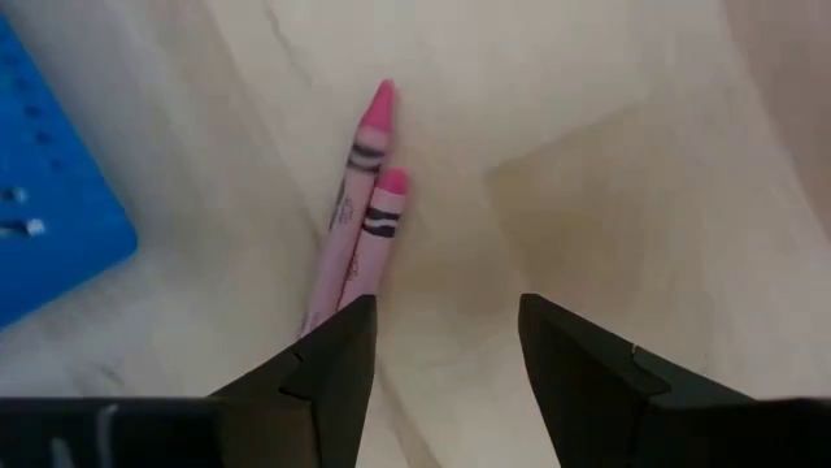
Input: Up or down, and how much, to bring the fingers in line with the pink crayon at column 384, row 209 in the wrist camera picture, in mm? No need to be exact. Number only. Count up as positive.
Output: +25
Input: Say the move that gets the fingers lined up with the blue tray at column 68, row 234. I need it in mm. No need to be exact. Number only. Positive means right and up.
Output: [-85, +25]
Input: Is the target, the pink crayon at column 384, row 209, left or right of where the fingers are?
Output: left
